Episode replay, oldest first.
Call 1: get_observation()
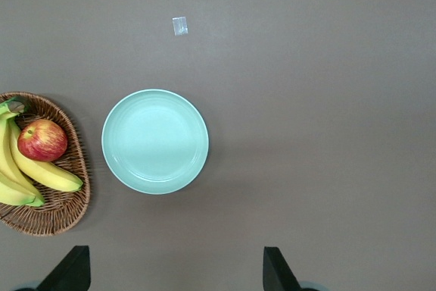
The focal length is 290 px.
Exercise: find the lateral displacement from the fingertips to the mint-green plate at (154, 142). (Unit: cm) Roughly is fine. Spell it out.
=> seven centimetres to the left
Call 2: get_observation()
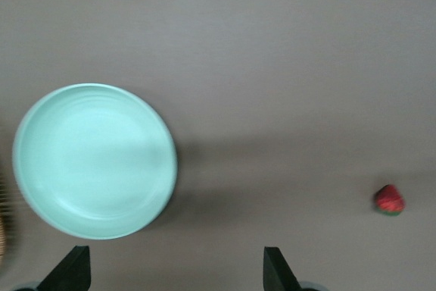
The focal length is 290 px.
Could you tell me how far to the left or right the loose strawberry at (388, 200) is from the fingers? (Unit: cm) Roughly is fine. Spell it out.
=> twenty-five centimetres to the right
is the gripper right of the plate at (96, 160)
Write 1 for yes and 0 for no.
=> 1
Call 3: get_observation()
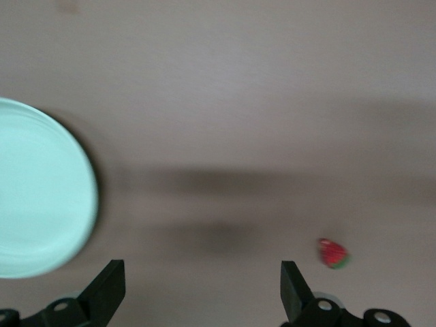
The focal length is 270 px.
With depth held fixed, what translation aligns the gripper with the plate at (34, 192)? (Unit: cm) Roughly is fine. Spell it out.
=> twenty-one centimetres to the left, two centimetres up
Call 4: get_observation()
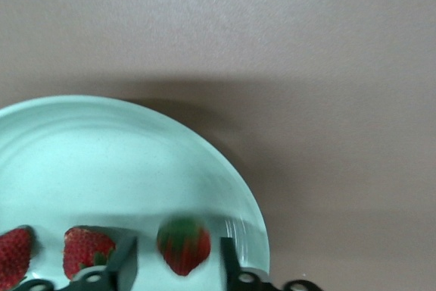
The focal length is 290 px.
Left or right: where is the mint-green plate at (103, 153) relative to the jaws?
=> left
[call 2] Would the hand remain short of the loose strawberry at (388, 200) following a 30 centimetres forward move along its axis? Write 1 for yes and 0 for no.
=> 0
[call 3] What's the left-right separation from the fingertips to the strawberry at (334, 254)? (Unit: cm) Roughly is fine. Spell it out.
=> fifteen centimetres to the right
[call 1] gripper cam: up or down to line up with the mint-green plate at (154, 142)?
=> up
